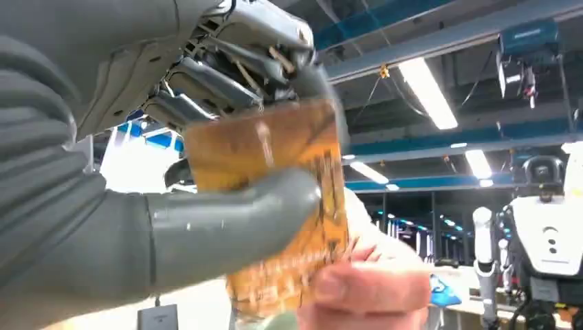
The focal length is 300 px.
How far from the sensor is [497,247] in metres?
1.85

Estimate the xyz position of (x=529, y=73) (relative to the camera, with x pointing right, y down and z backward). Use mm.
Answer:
(1574, -653, -2000)

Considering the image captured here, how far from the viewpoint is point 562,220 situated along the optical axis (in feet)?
5.34

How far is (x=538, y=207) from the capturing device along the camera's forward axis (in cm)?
171.8

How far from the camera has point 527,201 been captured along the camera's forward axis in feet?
5.80

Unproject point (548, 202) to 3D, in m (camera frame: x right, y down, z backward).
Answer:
(1.447, 0.192, -1.698)

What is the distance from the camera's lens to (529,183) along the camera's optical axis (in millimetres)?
1900

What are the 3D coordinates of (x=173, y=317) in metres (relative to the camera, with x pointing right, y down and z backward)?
(-0.179, 0.212, -0.420)

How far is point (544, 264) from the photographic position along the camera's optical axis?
5.244ft

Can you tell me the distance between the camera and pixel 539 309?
1.63m

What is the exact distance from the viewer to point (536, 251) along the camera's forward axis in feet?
5.38

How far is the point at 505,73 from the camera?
2067 mm
